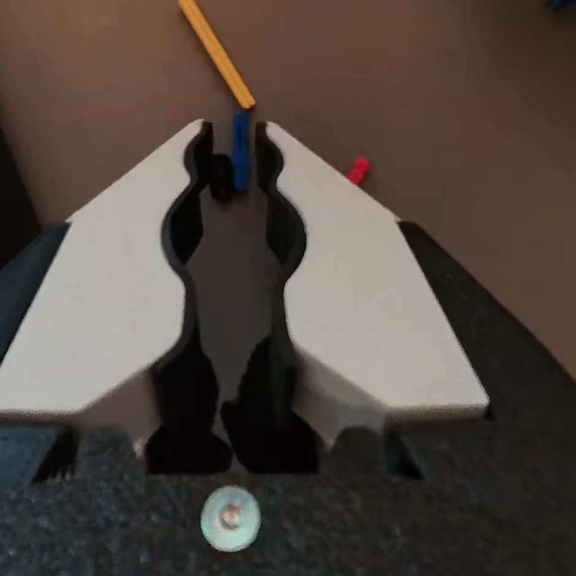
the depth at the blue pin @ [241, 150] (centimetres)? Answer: I'd estimate 14.7 centimetres.
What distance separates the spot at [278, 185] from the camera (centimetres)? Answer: Roughly 10.4 centimetres.
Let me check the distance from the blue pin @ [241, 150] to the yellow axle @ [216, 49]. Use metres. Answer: Somewhere around 0.032 metres.
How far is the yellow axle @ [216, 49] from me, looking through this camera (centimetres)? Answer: It's about 13.7 centimetres away.
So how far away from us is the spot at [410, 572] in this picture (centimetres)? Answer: I'd estimate 5.4 centimetres.
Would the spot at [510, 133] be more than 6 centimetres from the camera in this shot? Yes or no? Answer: yes
